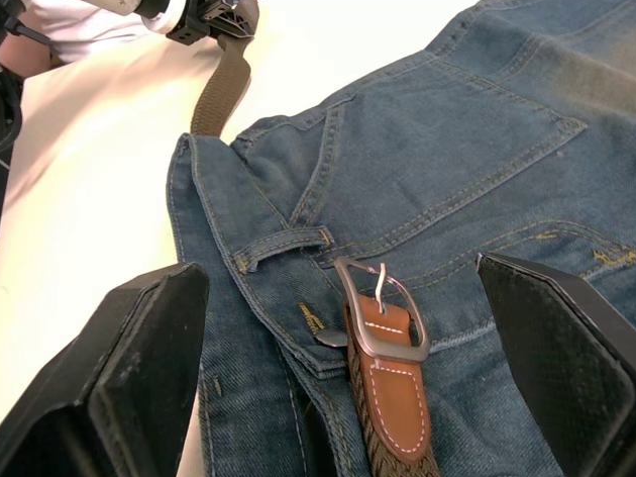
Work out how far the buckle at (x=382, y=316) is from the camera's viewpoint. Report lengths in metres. 0.152 metres
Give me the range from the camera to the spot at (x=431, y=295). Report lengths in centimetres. 18.5 centimetres
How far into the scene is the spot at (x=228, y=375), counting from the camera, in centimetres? 15.0 centimetres
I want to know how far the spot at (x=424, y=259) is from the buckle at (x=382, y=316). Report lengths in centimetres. 6.2 centimetres
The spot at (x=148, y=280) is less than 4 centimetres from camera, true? nope
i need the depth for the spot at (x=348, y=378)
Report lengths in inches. 5.6 inches
